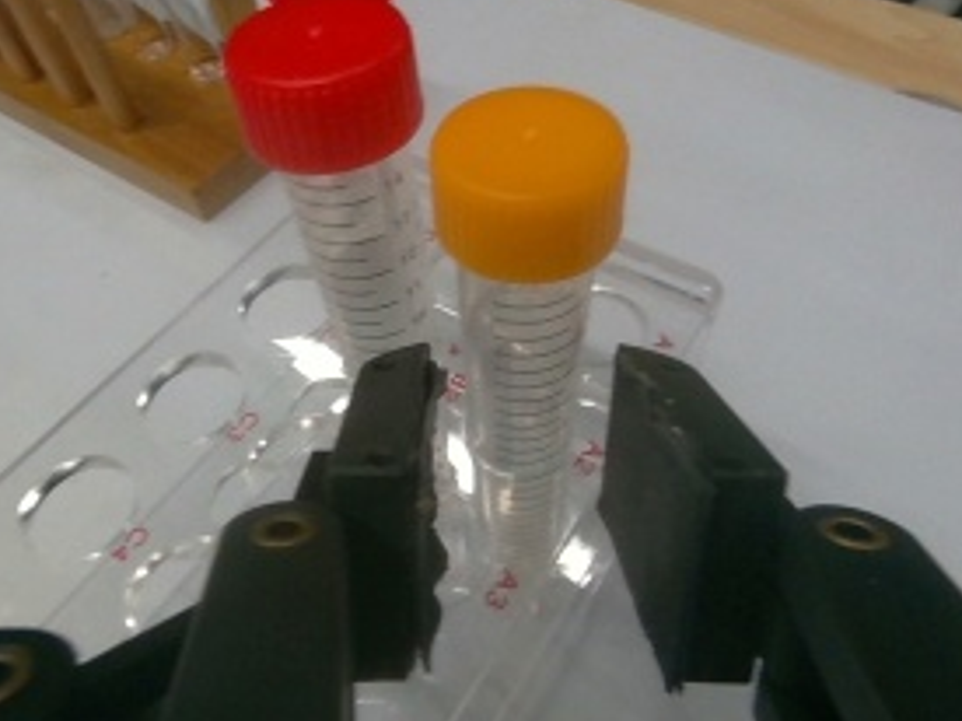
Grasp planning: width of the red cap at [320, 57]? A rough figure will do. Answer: 2 cm
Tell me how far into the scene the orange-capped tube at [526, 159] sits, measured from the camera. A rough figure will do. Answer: 8 cm
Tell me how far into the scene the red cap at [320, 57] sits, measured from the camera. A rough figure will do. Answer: 8 cm
